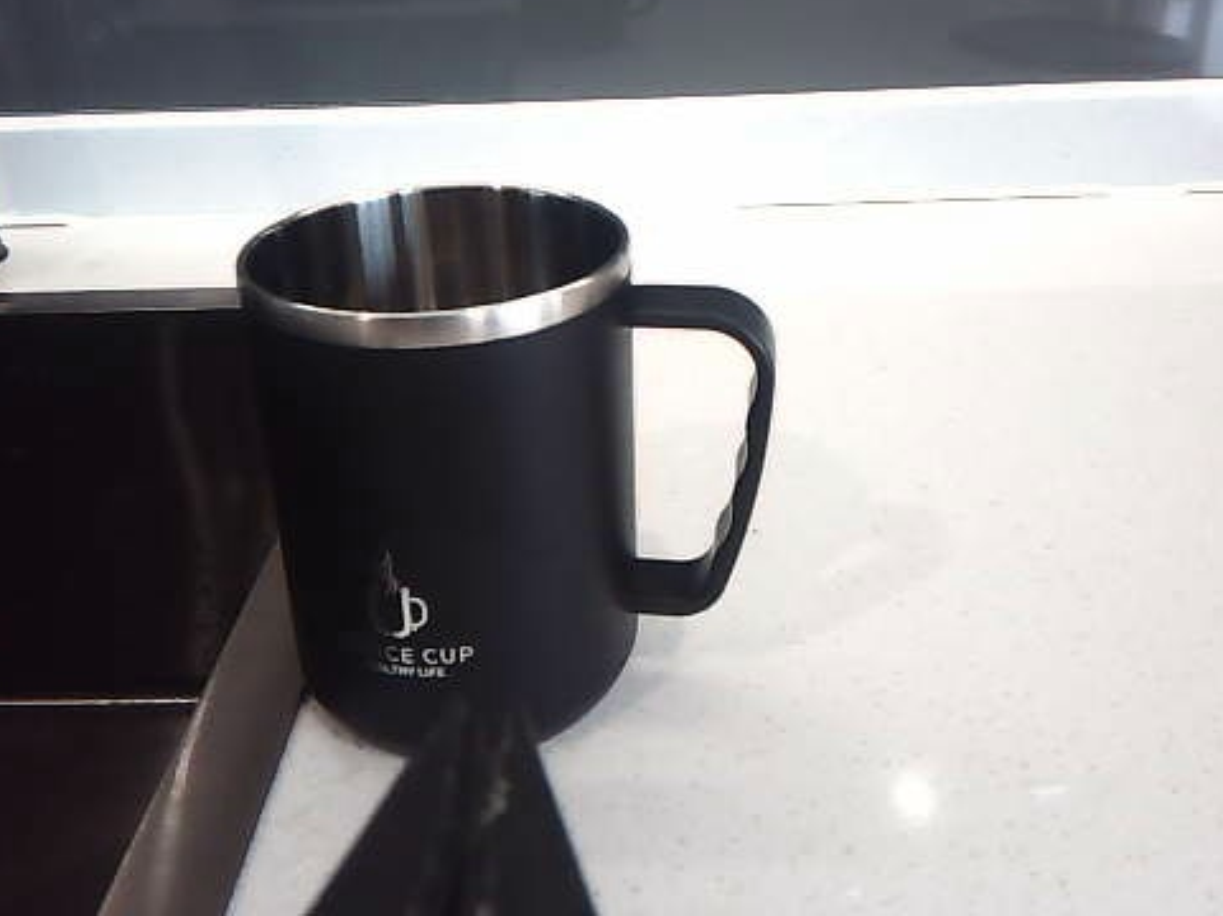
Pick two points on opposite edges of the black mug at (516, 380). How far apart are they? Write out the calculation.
Actual span ≈ 12.5 cm
Edge pixels: (485, 187), (572, 721)
Apparent span = √((572 − 485)² + (721 − 187)²) = 541 px
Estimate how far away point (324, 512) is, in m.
0.235
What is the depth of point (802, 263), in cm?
54.1
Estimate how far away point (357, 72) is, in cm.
60.7
